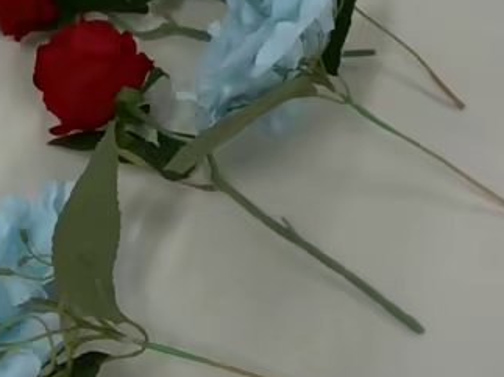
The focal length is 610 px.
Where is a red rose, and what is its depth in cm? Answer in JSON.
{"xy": [81, 75], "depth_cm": 38.7}
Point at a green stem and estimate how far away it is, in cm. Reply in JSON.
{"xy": [217, 178], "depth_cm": 42.6}
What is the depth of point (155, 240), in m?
0.405
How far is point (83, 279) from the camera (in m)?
0.315
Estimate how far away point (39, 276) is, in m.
0.339
